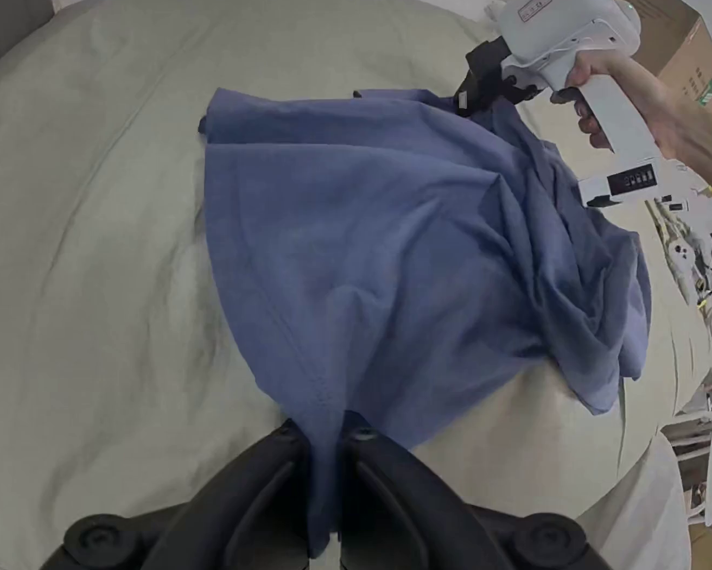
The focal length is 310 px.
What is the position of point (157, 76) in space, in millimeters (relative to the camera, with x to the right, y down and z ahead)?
(-198, -218, 225)

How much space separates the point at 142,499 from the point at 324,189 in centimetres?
20.2

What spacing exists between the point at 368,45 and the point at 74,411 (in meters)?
0.50

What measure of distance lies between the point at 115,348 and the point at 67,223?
0.335 ft

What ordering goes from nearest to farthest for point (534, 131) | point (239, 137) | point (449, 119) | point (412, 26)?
point (239, 137)
point (449, 119)
point (534, 131)
point (412, 26)

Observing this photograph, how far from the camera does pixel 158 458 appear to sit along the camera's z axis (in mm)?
119

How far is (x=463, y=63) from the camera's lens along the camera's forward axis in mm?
424

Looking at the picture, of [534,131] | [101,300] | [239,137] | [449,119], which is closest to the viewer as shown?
[101,300]

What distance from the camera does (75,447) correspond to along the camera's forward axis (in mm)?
100

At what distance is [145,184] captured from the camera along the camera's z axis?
6.75 inches

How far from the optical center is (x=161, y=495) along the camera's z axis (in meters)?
0.11

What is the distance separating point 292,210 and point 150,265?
9.0 centimetres

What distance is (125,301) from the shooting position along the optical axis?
0.14m

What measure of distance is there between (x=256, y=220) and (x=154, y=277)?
0.225 ft

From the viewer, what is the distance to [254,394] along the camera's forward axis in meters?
0.15

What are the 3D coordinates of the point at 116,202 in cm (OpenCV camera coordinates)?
(-15.9, -5.7, 16.0)

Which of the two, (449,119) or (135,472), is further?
(449,119)

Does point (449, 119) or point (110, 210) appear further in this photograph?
point (449, 119)

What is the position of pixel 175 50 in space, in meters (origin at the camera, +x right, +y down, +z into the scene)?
(-0.207, -0.283, 0.254)

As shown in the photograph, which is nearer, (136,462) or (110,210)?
(136,462)

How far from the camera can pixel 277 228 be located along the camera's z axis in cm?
16.4

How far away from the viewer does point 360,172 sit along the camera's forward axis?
0.18 metres

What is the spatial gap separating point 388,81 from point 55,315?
0.38 meters
